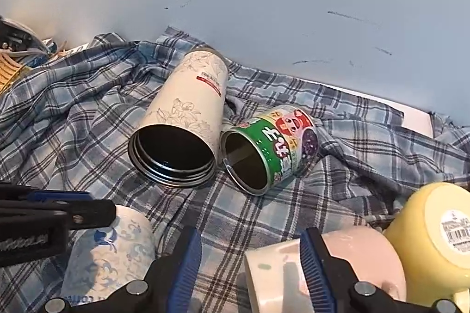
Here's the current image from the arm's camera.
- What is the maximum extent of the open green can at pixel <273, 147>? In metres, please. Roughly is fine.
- Approx. 0.10 m
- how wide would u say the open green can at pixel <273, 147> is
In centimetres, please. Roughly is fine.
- Approx. 6 cm
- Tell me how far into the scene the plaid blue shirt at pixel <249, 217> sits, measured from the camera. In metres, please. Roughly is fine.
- Approx. 0.26 m
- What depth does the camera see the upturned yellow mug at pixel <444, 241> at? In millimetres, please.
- Approx. 145 mm
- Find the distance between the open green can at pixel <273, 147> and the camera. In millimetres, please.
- Approx. 235 mm
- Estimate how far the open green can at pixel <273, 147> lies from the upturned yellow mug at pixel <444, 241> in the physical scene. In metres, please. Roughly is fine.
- Approx. 0.15 m
